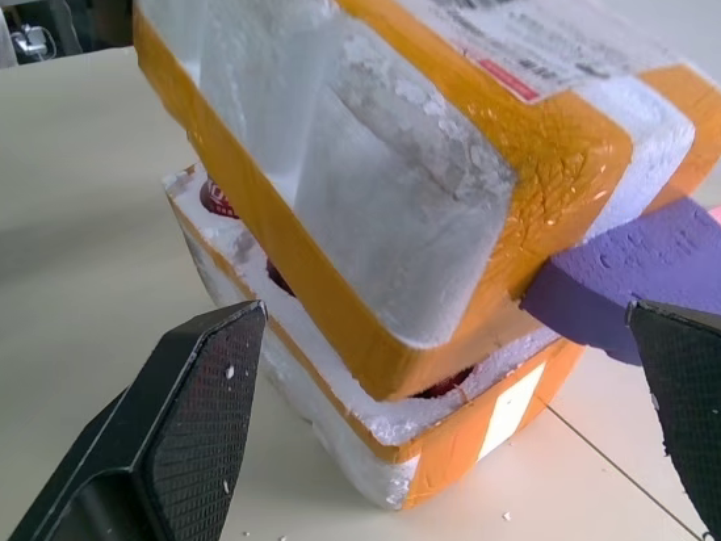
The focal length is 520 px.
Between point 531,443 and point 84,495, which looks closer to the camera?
point 84,495

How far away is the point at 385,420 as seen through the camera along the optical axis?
22.2 cm

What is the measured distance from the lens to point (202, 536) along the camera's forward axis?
68mm

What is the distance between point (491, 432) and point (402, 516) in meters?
0.068

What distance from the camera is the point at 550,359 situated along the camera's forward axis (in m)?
0.270

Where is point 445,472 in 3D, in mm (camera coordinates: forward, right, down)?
(271, 46, 108)

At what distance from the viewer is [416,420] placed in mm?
222

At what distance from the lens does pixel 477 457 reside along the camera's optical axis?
0.976 ft

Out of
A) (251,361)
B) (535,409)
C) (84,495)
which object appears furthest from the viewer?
(535,409)

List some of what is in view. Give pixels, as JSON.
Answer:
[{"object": "shipping label", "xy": [515, 26]}]

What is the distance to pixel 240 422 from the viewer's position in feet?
0.284

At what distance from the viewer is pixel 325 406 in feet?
0.858

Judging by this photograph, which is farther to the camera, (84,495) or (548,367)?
(548,367)

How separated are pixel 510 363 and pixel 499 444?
9.5cm

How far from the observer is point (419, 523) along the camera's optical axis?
28.0cm

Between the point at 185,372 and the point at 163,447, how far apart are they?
11 millimetres

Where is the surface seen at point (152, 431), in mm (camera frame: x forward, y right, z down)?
(60, -24, 19)
